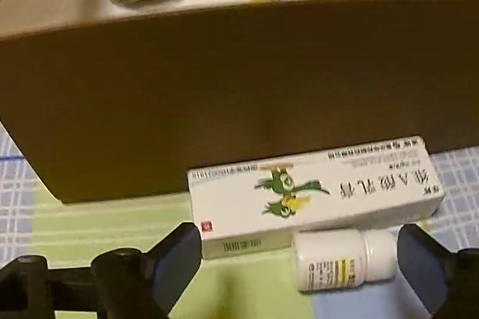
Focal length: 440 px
Measured lengthwise in real life, which is shorter, the brown box near (114,100) or the white medicine carton near (245,206)? Format: JSON
=> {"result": "white medicine carton"}
Is the small white pill bottle near (340,259) down or up from the brown box near (114,100) as it appears in the image? Format: JSON
=> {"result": "down"}
Direction check: does moving the small white pill bottle near (340,259) to the brown box near (114,100) mean going left or right in the image? Format: JSON
=> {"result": "left"}
In the wrist camera image, does the small white pill bottle near (340,259) need to be moved right or left to be at the white medicine carton near (245,206)? Format: JSON
=> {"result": "left"}
in the photo, does the brown box near (114,100) have to go down or up to get to the white medicine carton near (245,206)? Format: JSON
=> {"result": "down"}
